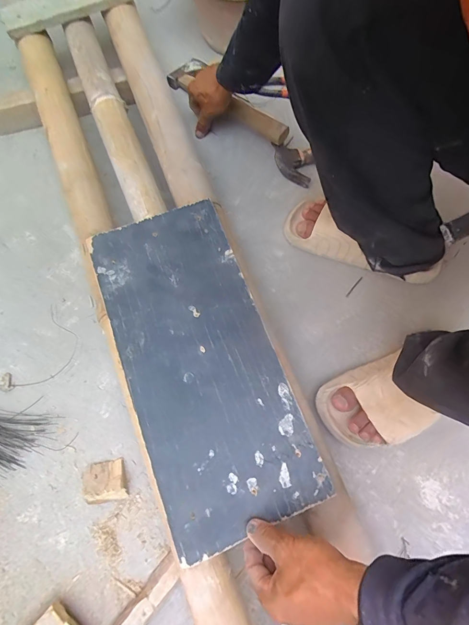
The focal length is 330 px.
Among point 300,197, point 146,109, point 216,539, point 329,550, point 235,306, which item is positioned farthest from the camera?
point 300,197

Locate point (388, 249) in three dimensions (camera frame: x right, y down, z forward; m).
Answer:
(0.246, -0.101, 0.527)

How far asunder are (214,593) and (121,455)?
229mm

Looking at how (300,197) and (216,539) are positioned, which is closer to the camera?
(216,539)

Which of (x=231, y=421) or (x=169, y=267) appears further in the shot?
(x=169, y=267)

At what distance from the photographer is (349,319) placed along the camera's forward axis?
600 millimetres

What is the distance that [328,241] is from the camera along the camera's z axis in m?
0.596

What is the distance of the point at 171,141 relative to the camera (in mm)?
565

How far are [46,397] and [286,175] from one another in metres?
0.604

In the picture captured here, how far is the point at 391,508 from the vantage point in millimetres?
516

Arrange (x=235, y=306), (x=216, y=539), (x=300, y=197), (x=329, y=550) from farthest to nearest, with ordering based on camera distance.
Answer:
(x=300, y=197) → (x=235, y=306) → (x=216, y=539) → (x=329, y=550)

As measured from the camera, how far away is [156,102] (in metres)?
0.559

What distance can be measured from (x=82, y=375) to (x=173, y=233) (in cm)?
28.2

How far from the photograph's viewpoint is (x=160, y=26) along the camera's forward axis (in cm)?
79.5

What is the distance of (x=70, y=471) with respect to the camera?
1.666 ft

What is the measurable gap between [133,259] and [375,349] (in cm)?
43.2

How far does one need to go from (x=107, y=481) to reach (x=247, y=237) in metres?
0.471

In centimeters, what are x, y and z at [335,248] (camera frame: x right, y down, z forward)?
(18.5, -11.8, 60.6)

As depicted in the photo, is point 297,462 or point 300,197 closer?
point 297,462

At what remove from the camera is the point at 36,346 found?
568mm

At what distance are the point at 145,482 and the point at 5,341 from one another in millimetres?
338

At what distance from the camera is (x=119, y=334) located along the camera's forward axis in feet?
1.493

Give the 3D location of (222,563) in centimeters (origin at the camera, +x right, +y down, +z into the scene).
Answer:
(-1.5, 30.9, 40.5)
